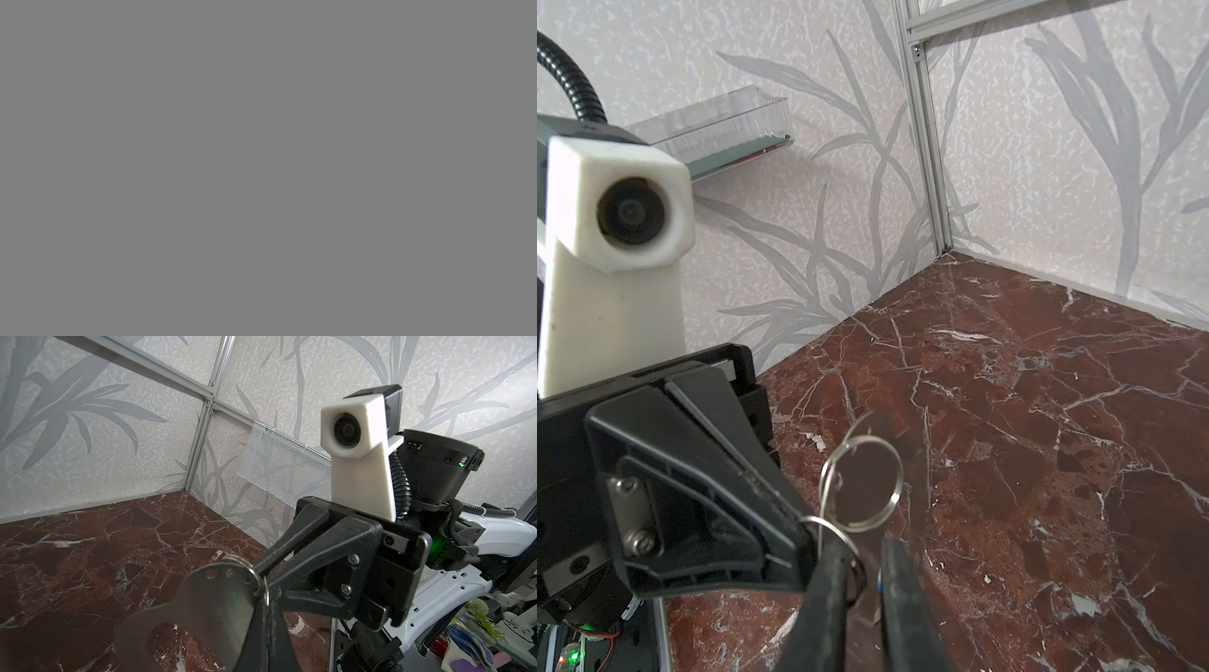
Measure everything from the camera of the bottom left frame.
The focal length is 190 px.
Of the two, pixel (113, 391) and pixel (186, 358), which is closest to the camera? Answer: pixel (113, 391)
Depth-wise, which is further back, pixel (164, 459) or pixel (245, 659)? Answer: pixel (164, 459)
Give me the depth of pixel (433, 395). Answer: 52.7cm
